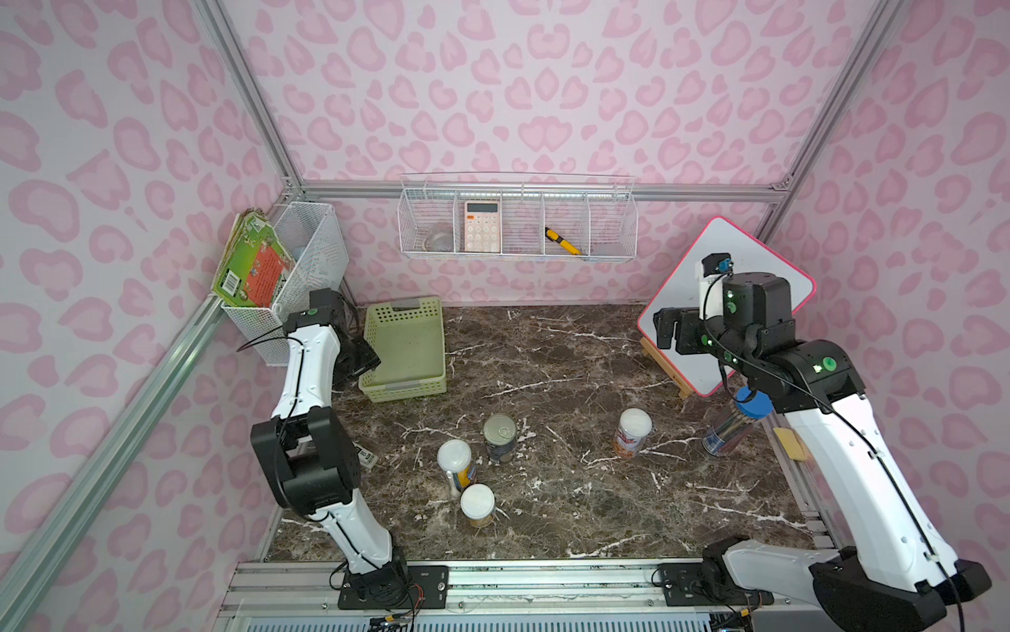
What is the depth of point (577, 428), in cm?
96.5
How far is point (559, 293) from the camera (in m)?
1.258
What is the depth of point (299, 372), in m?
0.537
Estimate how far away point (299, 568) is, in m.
0.786
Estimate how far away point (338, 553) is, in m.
0.794
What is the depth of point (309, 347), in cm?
57.7
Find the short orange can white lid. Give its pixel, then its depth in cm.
(477, 500), 78.7 cm
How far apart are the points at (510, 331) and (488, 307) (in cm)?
12.9
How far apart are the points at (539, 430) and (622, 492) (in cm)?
23.3
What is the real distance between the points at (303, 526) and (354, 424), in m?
0.240
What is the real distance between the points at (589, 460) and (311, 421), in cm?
62.4
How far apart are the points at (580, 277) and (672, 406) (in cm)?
45.8
